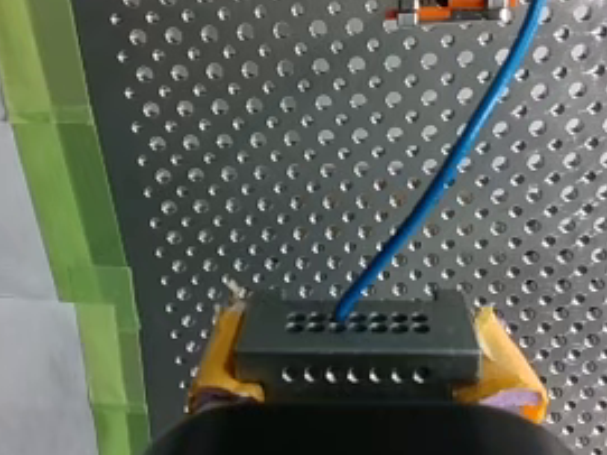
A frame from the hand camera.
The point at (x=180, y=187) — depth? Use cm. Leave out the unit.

41.3

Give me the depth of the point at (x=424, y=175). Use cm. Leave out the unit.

39.2

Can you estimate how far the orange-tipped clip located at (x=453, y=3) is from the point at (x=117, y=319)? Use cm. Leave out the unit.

32.8

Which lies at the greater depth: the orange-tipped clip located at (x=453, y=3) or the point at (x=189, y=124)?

point at (x=189, y=124)

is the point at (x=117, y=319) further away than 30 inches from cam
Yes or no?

No.

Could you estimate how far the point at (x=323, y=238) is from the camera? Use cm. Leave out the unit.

41.5

